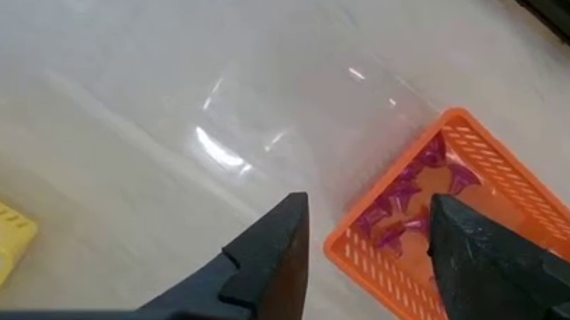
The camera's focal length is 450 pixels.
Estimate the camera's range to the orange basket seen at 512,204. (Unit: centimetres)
Roughly 30.2 centimetres.
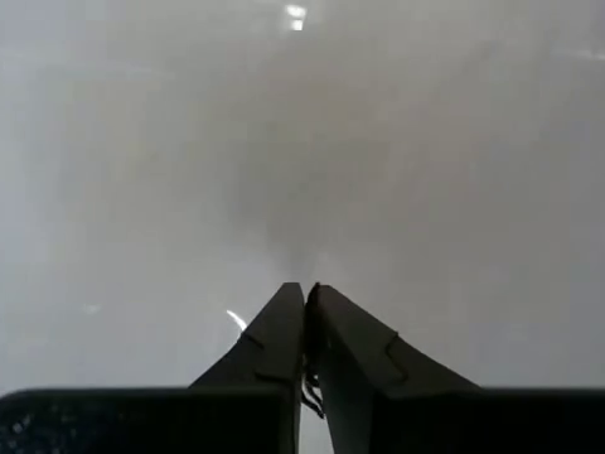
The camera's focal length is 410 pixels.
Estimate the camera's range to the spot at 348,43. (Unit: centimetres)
Roughly 11.0 centimetres.
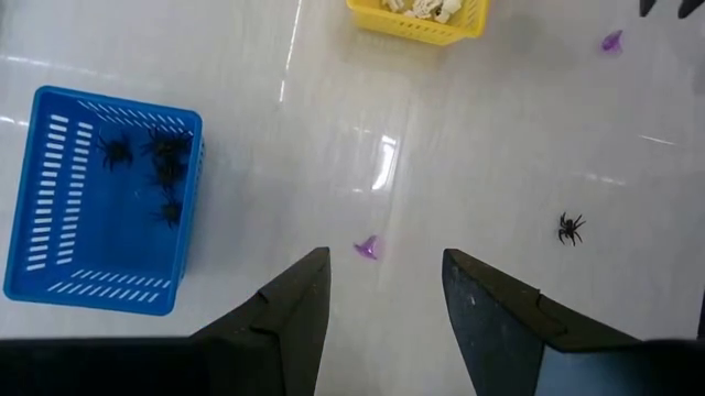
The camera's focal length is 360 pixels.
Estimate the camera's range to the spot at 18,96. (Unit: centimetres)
Roughly 29.7 centimetres.
